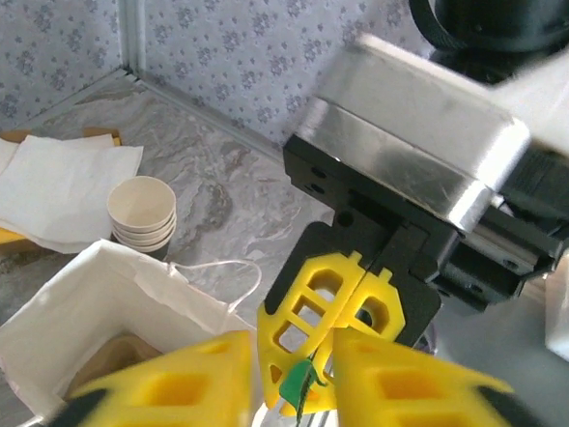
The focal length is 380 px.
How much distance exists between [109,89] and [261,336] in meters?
0.88

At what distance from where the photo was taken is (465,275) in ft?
0.49

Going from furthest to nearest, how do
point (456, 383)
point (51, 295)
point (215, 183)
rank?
point (215, 183) → point (51, 295) → point (456, 383)

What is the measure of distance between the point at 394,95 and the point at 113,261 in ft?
1.16

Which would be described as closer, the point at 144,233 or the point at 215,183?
the point at 144,233

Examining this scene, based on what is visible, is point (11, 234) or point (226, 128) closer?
point (11, 234)

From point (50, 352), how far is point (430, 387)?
41.5cm

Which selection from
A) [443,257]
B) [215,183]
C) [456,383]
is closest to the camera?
[456,383]

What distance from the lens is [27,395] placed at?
0.27 metres

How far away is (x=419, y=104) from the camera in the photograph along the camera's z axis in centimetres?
7.2

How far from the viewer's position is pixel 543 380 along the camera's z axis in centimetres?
68.4

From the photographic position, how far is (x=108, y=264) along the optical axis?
37.2 centimetres

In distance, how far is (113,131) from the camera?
708mm

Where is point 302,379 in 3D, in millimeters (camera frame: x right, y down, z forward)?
(6, 57, 131)

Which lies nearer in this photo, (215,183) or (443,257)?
(443,257)

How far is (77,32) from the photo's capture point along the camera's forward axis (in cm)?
75.6

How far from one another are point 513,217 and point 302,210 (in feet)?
2.15

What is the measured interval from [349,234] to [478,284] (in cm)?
6.0

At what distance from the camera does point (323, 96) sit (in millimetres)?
80

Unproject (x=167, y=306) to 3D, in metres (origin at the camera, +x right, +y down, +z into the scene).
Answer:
(-0.115, 0.092, 0.375)

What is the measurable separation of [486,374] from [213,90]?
2.673 feet

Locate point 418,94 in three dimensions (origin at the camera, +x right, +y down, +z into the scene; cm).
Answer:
(2.6, -2.3, 7.3)

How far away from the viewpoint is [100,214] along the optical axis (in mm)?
586
